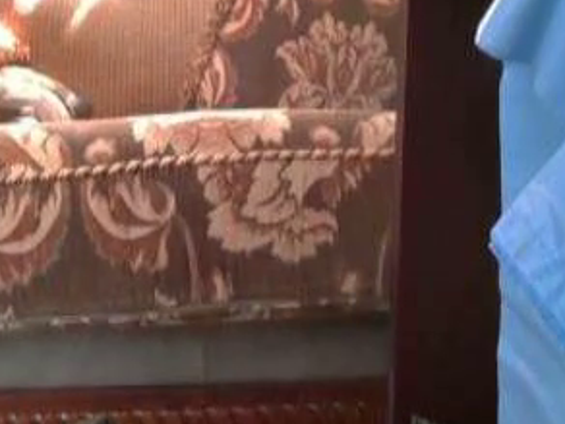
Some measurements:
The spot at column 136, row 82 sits 1.63 m from the camera.
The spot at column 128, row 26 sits 1.69 m from the camera.
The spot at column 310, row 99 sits 1.46 m from the camera.
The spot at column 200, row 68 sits 1.49 m from the camera.
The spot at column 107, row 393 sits 0.96 m from the camera.
